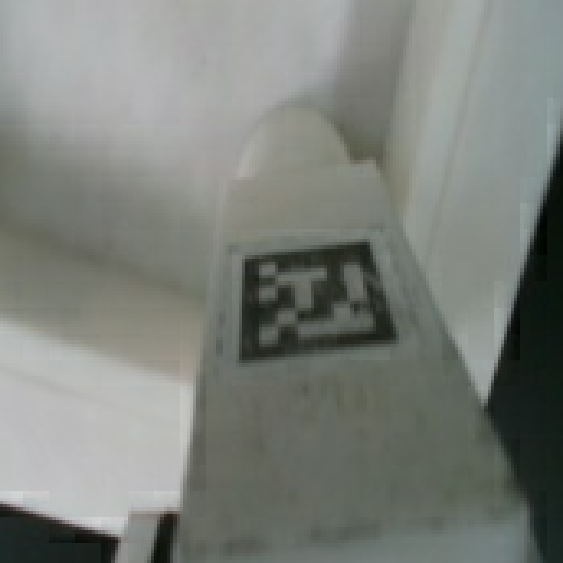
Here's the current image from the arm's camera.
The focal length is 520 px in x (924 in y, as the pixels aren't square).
- What's the depth of the spot at pixel column 243, row 4 in this frame in cm? Number only.
= 12.4
- Does the spot at pixel column 76, row 492 or the spot at pixel column 450, row 1 sit farther from the camera?
= spot at pixel column 76, row 492
- which is nearer, the spot at pixel column 554, row 535 or the spot at pixel column 535, row 152
= spot at pixel column 535, row 152
- Distance of the spot at pixel column 420, row 171 from the lens in cm? Number only.
= 10.6
- What's the depth to the spot at pixel column 286, row 4 in cm? Number only.
= 12.4
